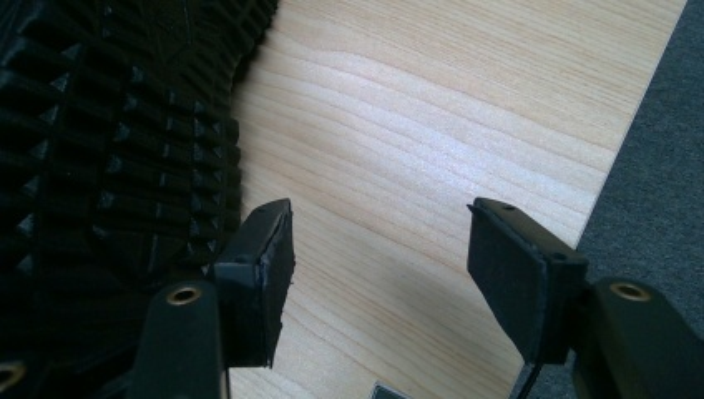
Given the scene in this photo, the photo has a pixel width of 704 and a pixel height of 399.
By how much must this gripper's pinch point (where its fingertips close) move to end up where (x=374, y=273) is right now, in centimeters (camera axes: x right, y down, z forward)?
(0.1, 2.3, 3.4)

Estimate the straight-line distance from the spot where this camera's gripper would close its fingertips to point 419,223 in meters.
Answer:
0.042

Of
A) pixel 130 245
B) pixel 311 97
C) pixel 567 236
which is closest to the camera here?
pixel 130 245

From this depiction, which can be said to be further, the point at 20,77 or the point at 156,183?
the point at 156,183

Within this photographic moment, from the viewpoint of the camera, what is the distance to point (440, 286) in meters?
0.141

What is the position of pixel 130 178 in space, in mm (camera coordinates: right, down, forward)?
(-67, -6, 109)

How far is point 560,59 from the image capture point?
162 millimetres

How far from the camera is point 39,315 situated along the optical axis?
86 mm

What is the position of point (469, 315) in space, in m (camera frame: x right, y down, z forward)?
(0.045, 0.044, 0.137)

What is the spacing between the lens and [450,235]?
14.6 cm

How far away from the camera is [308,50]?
184mm

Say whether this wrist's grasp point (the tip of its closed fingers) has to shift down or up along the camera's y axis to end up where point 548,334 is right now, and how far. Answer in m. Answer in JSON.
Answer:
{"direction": "down", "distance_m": 0.020}

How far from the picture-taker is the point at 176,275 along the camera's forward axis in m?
0.124

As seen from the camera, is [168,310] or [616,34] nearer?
[168,310]

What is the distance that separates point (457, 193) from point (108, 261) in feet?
0.410

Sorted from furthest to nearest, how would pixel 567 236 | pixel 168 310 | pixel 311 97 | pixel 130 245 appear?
pixel 311 97, pixel 567 236, pixel 130 245, pixel 168 310

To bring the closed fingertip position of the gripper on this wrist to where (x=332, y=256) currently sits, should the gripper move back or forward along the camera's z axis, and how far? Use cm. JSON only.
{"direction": "forward", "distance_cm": 3.9}

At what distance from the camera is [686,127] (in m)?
0.765

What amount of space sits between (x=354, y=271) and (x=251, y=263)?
84 millimetres

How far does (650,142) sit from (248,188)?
0.922m

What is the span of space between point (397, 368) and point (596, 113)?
133 millimetres

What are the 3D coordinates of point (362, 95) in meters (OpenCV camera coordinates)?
(0.005, -0.049, 0.171)

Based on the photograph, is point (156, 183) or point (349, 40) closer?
point (156, 183)

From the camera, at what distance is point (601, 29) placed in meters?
0.163

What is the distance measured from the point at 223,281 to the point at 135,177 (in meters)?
0.064

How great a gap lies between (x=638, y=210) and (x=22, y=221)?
0.928m

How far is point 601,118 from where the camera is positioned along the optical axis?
151 mm
